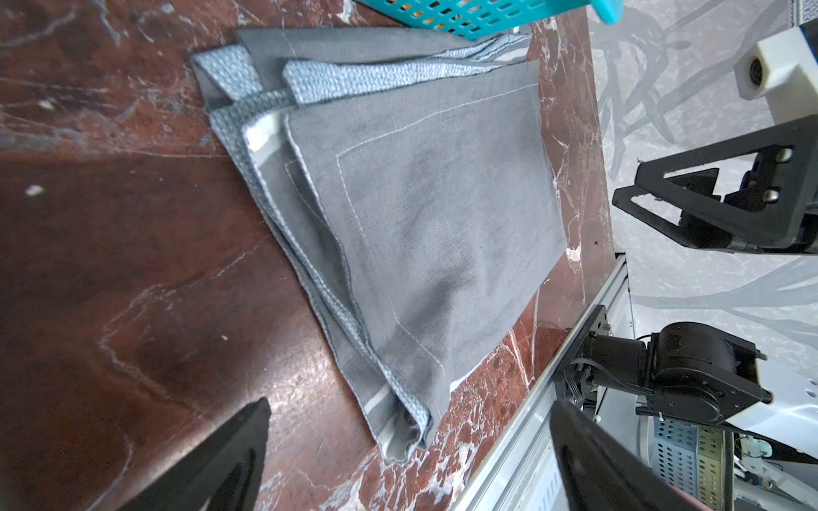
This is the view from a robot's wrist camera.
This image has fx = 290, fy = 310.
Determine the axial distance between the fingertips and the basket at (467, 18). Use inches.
6.4in
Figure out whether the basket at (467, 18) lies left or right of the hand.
Right
